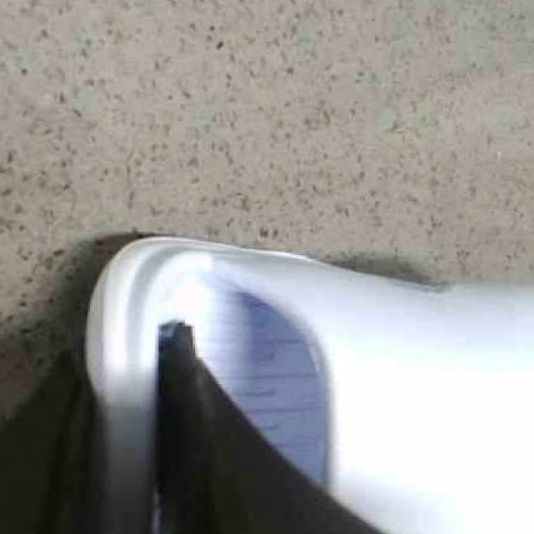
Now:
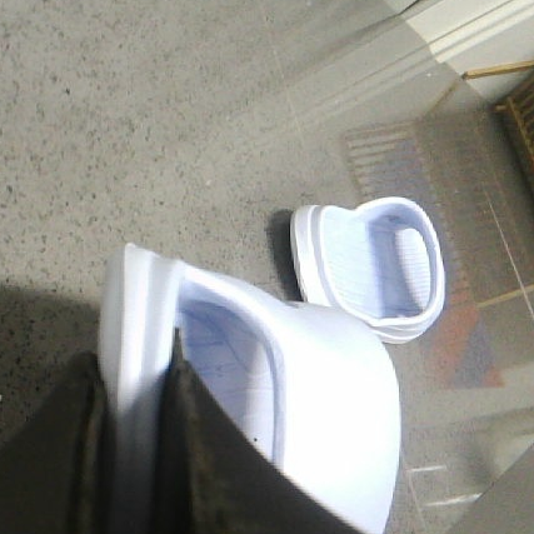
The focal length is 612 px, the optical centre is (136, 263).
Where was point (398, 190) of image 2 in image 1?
out of view
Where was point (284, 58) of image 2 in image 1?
out of view
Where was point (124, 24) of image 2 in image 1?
out of view
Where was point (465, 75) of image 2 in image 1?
out of view
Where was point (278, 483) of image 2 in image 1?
on the gripper
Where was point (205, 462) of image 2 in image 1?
on the gripper
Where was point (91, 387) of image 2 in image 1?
on the gripper
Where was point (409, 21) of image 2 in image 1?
out of view
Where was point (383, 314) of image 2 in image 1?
out of view
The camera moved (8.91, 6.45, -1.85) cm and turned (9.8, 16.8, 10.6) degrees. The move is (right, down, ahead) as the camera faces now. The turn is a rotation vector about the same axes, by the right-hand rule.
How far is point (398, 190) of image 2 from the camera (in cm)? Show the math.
In image 1: out of view, so can't triangulate
Estimated depth ≈ 63.2 cm
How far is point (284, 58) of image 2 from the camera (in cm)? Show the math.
In image 1: out of view, so can't triangulate
Estimated depth ≈ 51.2 cm
